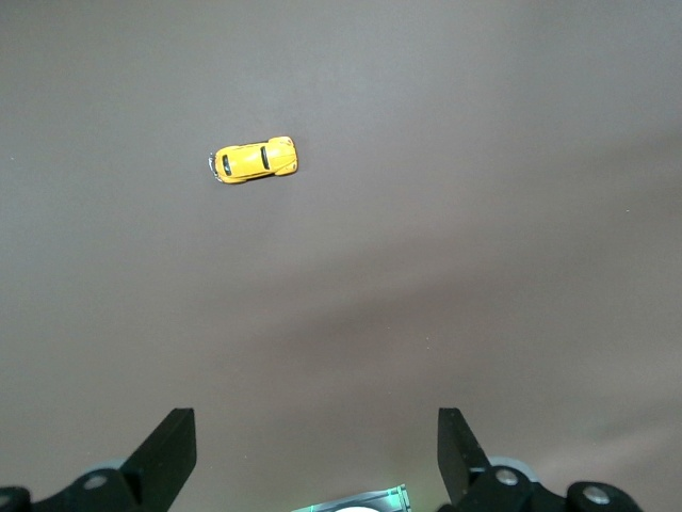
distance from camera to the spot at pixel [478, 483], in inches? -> 4.2 inches
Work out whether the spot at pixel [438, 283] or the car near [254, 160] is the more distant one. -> the spot at pixel [438, 283]
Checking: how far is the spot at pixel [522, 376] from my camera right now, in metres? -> 0.645 metres
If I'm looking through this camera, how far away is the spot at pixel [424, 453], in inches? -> 26.3 inches
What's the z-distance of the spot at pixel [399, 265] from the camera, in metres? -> 0.596 metres
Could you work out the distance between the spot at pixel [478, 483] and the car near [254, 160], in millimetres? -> 482 millimetres
